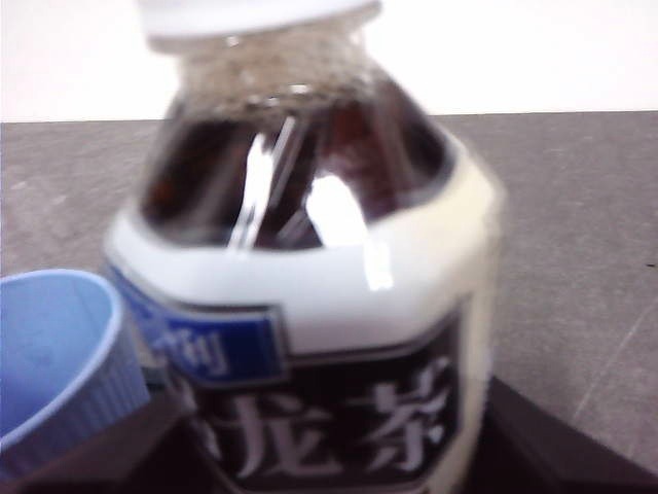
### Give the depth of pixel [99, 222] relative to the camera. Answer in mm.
441mm

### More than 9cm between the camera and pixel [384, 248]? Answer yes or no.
yes

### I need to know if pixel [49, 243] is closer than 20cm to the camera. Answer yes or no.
no

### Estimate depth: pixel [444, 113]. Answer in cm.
55.9cm

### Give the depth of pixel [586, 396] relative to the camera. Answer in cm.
23.1cm

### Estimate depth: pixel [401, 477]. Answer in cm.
6.6cm

